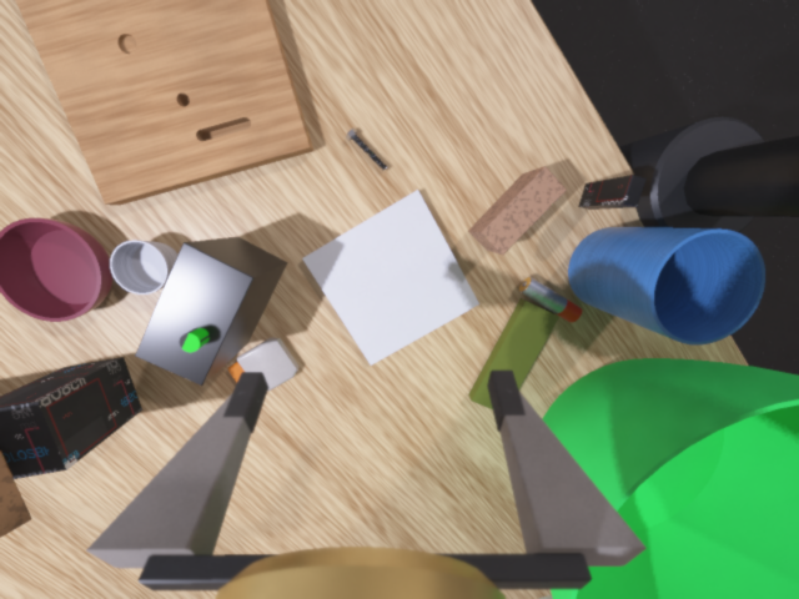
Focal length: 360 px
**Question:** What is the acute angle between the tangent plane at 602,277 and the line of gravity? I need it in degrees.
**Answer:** 0°

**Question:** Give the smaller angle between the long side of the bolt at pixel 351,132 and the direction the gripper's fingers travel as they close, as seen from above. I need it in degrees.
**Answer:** 45°

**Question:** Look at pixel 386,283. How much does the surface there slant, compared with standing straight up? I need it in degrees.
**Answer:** 90°

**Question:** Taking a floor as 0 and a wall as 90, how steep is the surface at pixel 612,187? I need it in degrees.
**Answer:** 90°

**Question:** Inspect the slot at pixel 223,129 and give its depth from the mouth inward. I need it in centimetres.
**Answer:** 1 cm

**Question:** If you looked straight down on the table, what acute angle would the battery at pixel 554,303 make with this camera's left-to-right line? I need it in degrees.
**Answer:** 31°

